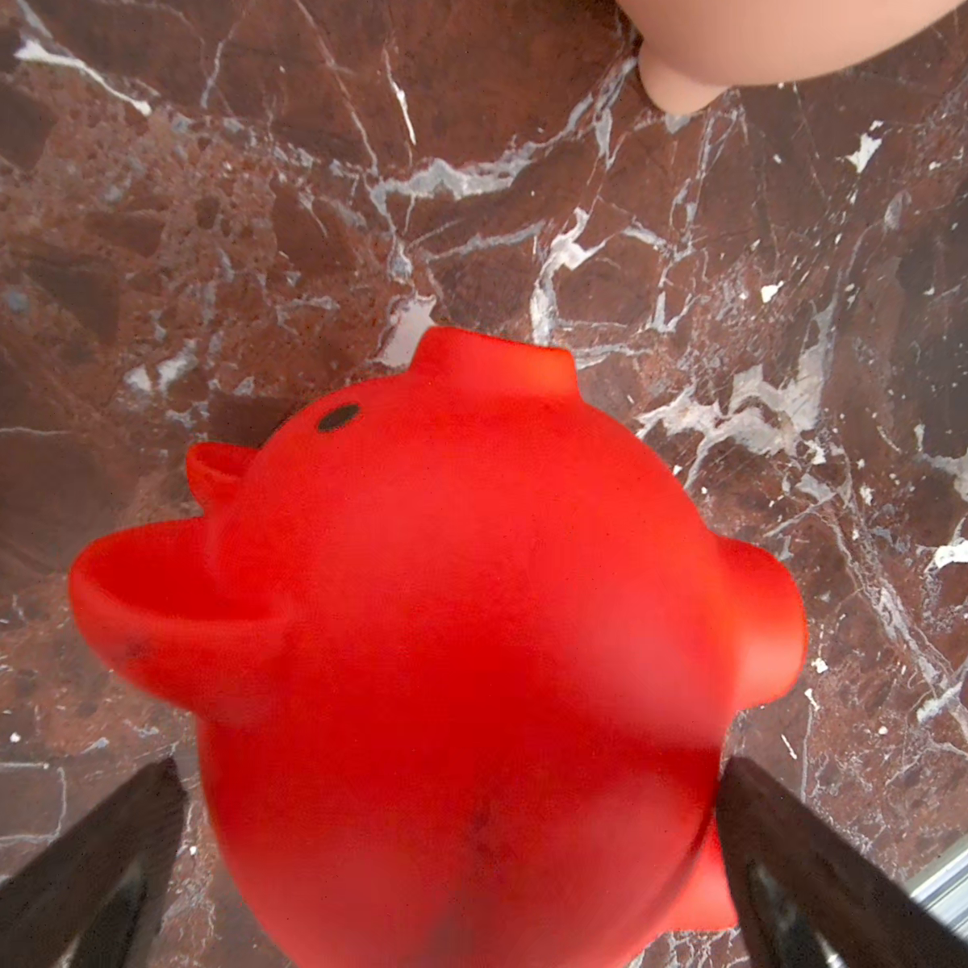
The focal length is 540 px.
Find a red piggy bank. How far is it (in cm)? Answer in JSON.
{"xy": [451, 623], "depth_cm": 7.3}
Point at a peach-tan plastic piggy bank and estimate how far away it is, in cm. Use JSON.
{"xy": [715, 45], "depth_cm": 11.4}
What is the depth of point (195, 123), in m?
0.129
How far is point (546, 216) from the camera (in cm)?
15.4
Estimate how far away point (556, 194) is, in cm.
15.3
